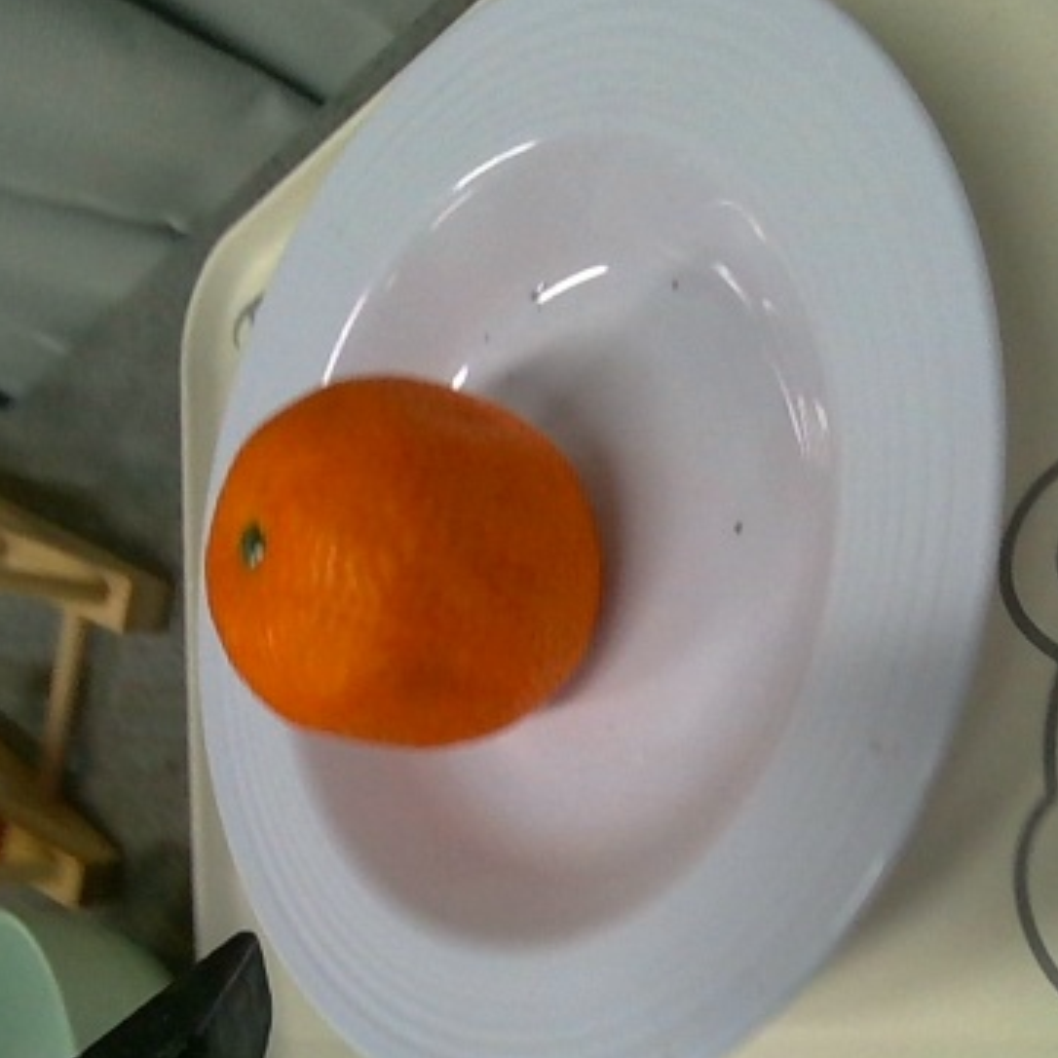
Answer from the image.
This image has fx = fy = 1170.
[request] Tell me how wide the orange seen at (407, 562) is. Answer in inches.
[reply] 2.8 in wide.
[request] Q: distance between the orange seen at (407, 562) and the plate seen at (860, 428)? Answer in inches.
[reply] Somewhere around 3.0 in.
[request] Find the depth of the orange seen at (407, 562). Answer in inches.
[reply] Approximately 7.6 in.
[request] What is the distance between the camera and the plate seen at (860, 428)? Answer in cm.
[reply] The depth is 17.7 cm.
